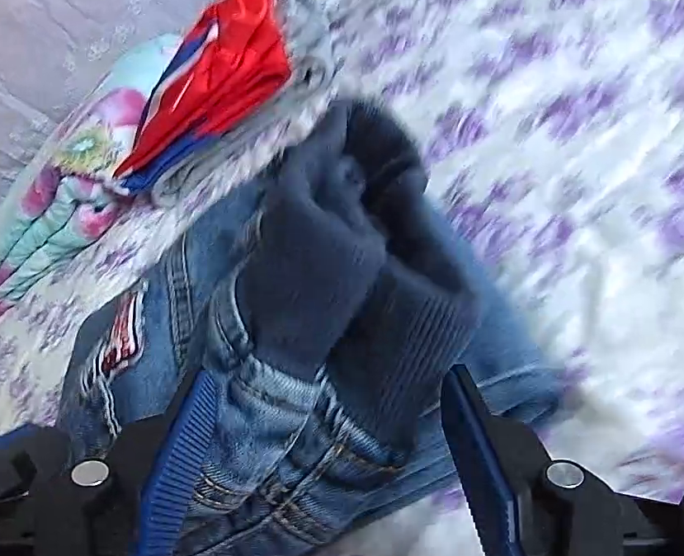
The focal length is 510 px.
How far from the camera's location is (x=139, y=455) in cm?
8.2

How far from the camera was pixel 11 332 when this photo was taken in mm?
553

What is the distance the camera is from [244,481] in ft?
0.428

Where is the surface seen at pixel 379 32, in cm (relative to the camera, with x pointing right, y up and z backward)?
(4.0, 24.8, -47.4)

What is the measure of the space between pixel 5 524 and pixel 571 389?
0.471ft

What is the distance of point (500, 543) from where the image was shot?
70mm

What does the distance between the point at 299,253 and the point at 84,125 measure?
1.977 ft

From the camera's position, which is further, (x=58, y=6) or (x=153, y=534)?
(x=58, y=6)

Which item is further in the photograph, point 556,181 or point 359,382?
point 556,181

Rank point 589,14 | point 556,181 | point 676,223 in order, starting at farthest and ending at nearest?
point 589,14 → point 556,181 → point 676,223

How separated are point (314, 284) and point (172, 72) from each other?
463mm

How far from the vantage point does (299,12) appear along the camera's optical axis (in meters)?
0.474

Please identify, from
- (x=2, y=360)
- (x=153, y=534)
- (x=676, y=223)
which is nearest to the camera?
(x=153, y=534)

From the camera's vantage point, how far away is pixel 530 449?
8.4 cm

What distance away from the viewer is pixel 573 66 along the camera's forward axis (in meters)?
0.248

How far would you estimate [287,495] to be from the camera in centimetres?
13.5

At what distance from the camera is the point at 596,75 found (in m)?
0.230

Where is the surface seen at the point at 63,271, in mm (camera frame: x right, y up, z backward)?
(-356, 4, -581)

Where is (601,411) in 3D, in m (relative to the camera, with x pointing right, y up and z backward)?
(0.073, -0.038, -0.127)

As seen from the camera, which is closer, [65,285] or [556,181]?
[556,181]

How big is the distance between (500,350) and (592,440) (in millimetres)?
38

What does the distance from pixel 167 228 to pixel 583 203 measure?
15.12 inches

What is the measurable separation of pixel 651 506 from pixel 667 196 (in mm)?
129
